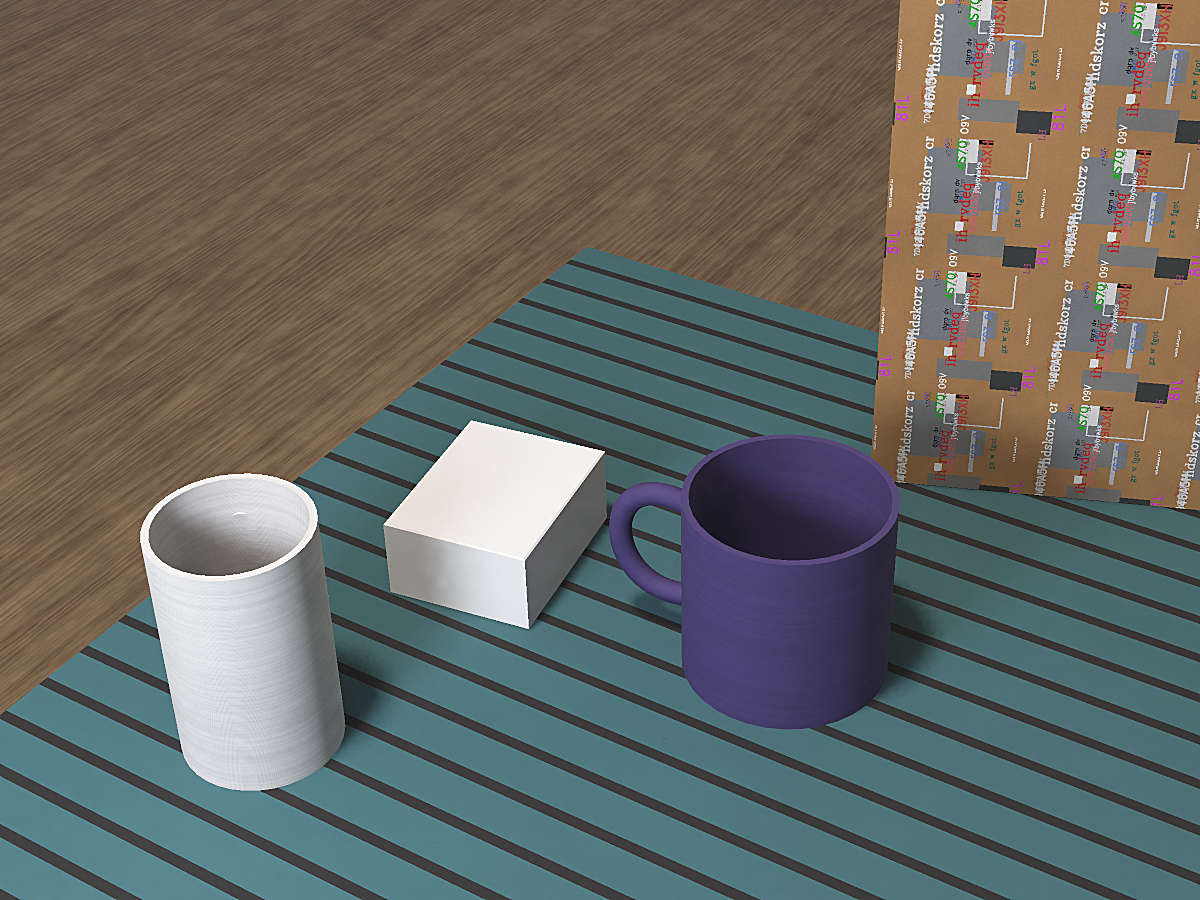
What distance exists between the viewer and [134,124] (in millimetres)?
3307

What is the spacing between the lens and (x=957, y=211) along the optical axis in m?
0.879

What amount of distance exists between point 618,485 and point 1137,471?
243 mm

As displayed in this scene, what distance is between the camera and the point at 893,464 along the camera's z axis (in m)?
0.962

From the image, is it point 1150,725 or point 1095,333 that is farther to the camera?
point 1095,333

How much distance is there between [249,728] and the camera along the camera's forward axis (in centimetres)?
79.2

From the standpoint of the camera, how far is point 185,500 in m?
0.797

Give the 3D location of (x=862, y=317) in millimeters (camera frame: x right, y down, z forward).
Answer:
(358, -181, 2766)

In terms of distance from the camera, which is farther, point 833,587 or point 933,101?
point 933,101

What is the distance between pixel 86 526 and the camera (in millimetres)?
2427

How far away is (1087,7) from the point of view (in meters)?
0.816

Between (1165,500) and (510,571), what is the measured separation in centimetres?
31.2

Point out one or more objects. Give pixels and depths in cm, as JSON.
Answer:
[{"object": "box", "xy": [497, 523], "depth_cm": 88.6}]

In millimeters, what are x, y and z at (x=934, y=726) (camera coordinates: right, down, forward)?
(137, 114, 832)

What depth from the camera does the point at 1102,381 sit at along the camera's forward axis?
36.00 inches

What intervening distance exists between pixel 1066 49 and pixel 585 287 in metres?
0.364

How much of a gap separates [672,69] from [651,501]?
104.98 inches

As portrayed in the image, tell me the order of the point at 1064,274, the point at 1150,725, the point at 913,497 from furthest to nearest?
the point at 913,497, the point at 1064,274, the point at 1150,725
